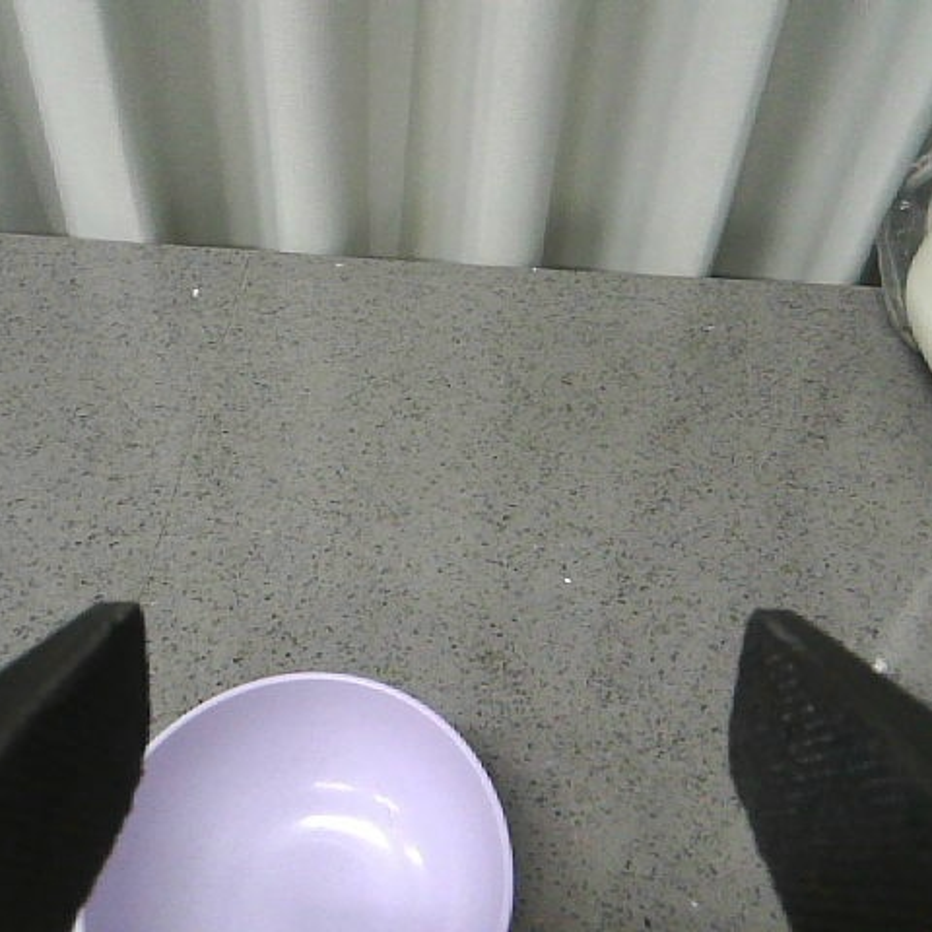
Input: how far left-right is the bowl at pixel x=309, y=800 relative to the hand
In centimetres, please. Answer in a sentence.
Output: Centering the tool tip on the bowl at pixel x=309, y=800 calls for a sideways translation of 5.0 centimetres to the left.
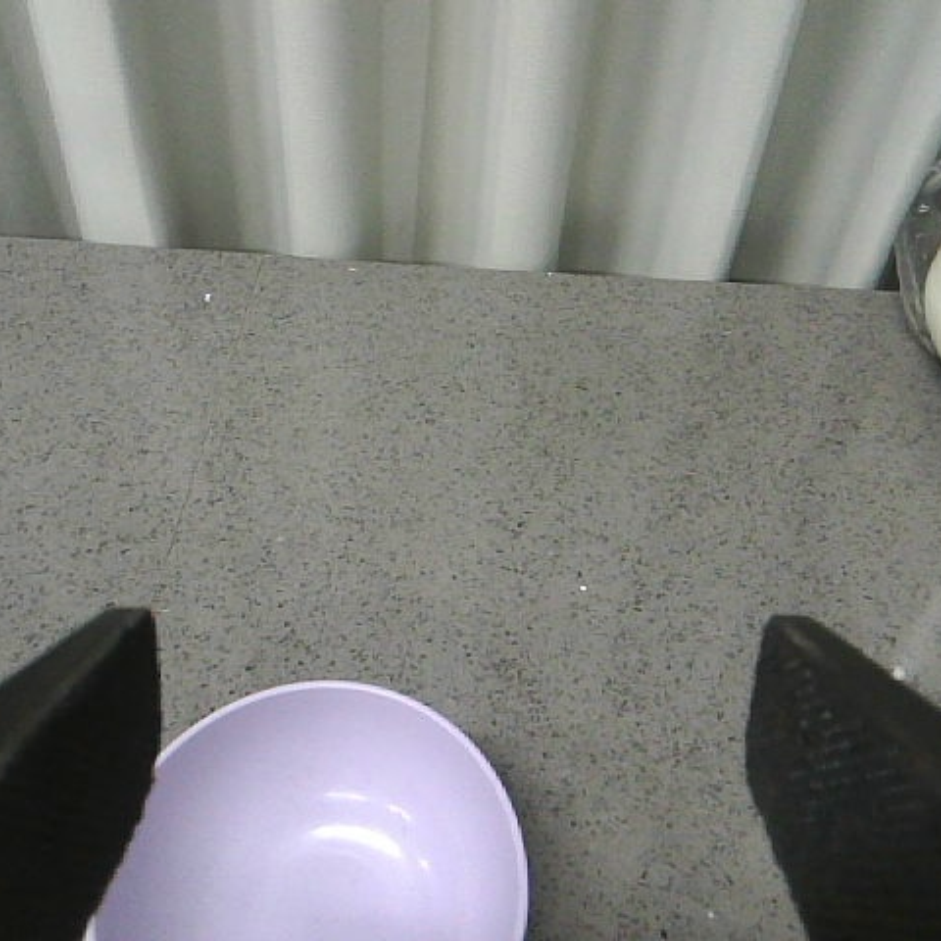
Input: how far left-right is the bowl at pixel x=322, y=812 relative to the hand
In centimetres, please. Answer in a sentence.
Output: Centering the tool tip on the bowl at pixel x=322, y=812 calls for a sideways translation of 5.0 centimetres to the left.
